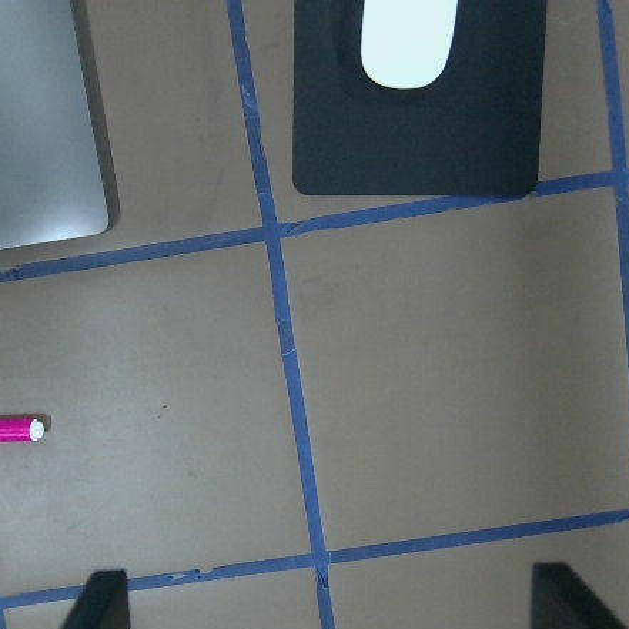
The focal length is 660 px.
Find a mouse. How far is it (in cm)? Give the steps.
Location: (405, 42)
Endpoints: (361, 44), (449, 44)
Size in pixels = 449 - 361 = 88 px
Physical size ≈ 5.7 cm
Distance from the camera = focal length · physical size / size in pixels = 660 · 5.7 / 88 = 42.8 cm
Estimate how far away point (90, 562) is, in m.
0.49
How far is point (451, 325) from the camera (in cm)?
46.2
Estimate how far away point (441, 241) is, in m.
0.45
